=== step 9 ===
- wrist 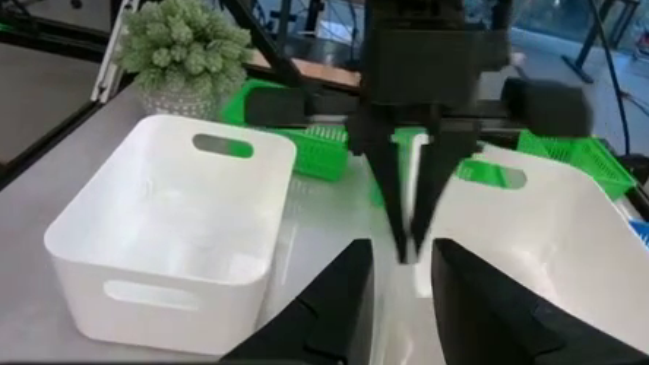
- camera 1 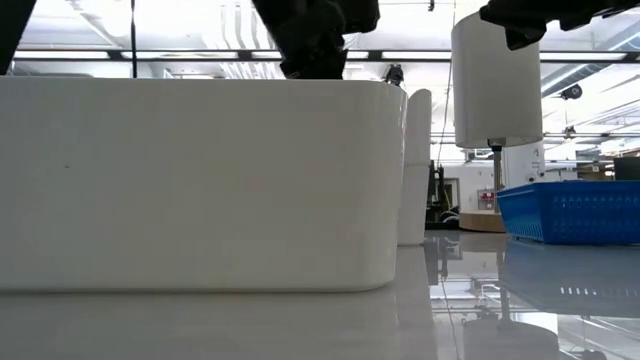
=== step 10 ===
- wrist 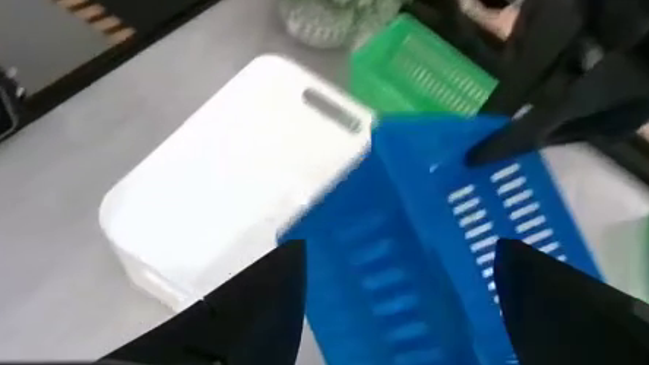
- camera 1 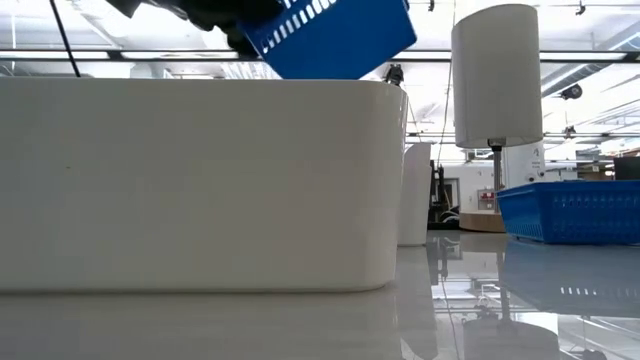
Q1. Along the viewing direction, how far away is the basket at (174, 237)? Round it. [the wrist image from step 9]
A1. 43 centimeters

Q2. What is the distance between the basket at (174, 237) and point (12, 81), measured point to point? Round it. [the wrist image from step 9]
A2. 242 centimeters

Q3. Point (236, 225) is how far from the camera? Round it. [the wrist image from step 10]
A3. 39 centimeters

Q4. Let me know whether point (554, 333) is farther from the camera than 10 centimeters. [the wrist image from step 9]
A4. no

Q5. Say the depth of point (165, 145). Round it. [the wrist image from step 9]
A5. 46 centimeters

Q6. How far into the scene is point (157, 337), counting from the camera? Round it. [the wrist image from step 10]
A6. 6 centimeters

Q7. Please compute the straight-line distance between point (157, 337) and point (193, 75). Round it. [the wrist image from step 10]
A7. 43 centimeters

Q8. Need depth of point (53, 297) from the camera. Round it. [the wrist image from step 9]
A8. 37 centimeters

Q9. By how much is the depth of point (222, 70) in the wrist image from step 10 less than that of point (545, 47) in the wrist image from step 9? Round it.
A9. 395 centimeters

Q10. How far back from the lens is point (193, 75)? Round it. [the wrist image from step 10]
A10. 46 centimeters

